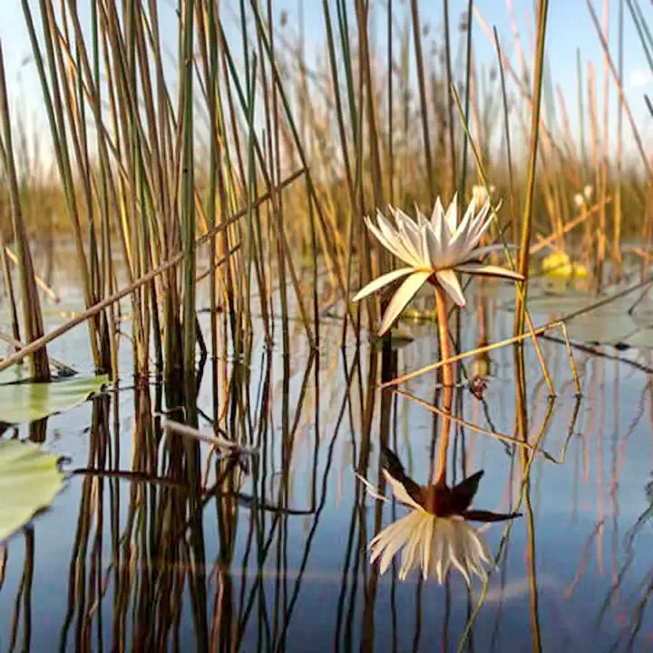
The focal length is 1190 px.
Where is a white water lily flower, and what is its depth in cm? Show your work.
Location: (432, 253)
Endpoints: (354, 298), (490, 222)
Span in pixels = sqrt((490 - 354)**2 + (298 - 222)**2) = 156 px
Actual span ~ 11.0 cm
Distance from the camera = focal length * actual span / span in pixels = 1190 * 11.0 / 156 = 83.9 cm
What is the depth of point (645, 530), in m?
0.619
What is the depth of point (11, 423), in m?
0.780
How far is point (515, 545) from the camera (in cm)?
60.5
